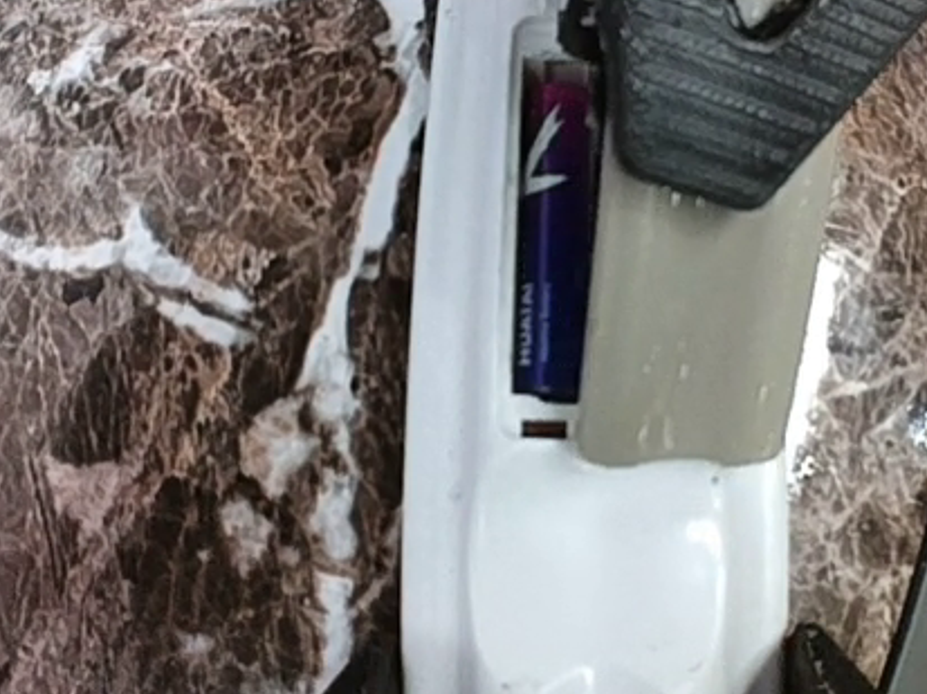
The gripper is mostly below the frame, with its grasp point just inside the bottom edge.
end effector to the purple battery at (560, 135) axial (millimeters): 36
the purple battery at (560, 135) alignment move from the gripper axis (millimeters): 5 left, then 61 up
